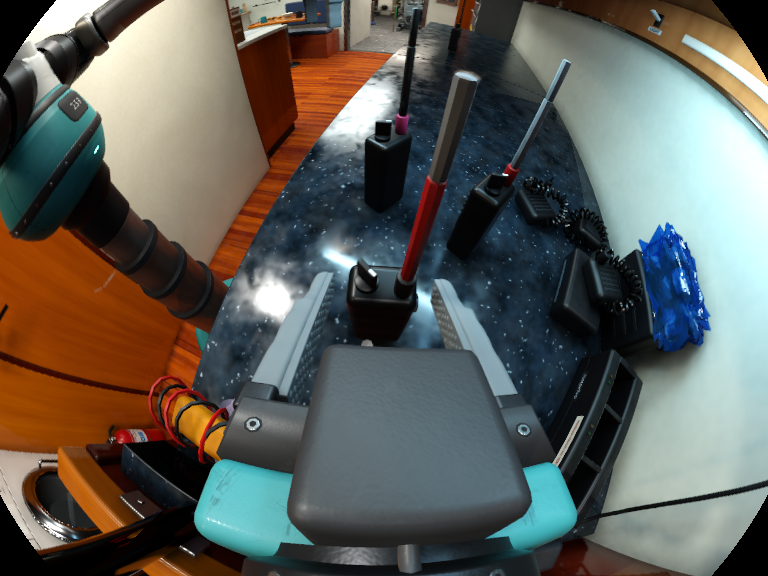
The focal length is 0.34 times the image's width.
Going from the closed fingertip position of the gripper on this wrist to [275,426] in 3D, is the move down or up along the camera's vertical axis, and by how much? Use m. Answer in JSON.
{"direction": "down", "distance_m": 0.033}

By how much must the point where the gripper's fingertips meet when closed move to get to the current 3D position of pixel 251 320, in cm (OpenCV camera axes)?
(-15.3, 3.8, 10.8)

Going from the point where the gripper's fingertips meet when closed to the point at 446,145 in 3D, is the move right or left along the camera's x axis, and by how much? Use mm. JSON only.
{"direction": "right", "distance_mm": 19}

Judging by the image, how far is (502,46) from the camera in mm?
966

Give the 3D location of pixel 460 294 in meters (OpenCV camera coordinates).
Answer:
(0.092, 0.008, 0.306)

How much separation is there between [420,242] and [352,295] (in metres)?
0.075

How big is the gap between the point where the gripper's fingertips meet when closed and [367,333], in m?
0.090

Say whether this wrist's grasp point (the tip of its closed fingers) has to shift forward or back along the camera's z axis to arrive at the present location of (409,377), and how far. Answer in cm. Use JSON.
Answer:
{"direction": "back", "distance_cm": 12.6}

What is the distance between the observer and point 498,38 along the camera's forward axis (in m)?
1.135

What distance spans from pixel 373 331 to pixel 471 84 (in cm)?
21.1

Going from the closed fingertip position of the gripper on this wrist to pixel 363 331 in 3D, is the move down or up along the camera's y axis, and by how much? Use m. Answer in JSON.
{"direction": "down", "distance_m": 0.040}

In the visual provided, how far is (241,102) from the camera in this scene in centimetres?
104.4

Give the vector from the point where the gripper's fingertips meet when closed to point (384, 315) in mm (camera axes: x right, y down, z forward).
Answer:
(1, 20, 23)

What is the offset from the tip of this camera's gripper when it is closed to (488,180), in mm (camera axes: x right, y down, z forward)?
(97, -99, 48)

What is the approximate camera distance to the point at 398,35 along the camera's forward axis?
11.296ft

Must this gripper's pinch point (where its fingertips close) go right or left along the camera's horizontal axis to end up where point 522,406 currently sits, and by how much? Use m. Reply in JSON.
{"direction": "right", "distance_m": 0.039}

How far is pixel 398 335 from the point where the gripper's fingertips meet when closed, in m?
0.094

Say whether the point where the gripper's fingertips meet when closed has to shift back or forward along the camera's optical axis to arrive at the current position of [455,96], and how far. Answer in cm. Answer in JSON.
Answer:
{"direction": "back", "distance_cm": 11.4}

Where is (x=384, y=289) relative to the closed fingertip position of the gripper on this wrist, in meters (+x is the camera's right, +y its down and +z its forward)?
(0.001, 0.001, 0.012)
